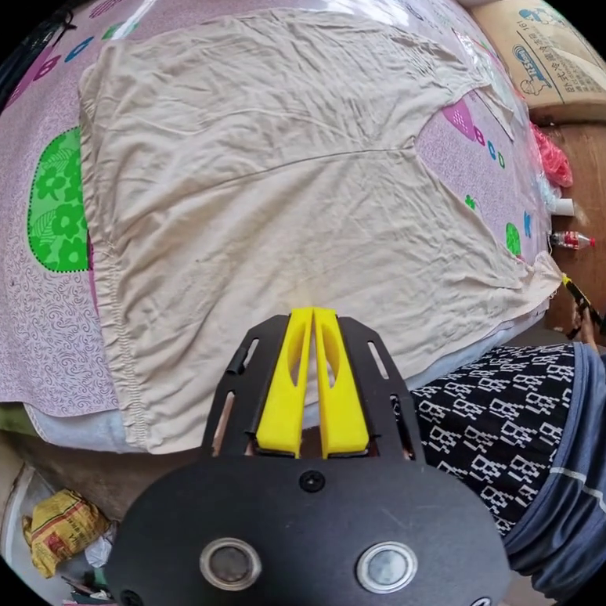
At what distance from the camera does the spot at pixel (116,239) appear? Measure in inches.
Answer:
about 6.6 inches
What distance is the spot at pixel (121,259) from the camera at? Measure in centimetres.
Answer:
about 17.3 centimetres
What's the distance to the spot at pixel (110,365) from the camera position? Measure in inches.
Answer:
about 7.1 inches
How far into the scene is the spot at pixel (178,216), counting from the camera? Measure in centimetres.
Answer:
about 18.5 centimetres
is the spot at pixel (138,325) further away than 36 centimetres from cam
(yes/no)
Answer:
no
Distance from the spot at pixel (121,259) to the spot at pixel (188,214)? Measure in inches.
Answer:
about 3.2 inches
